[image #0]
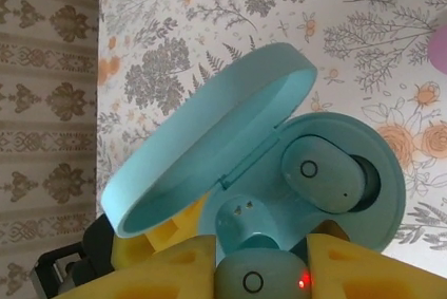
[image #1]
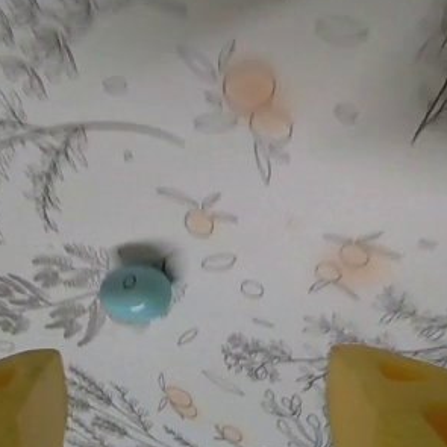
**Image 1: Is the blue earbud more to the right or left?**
left

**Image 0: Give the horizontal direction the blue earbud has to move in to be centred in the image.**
left

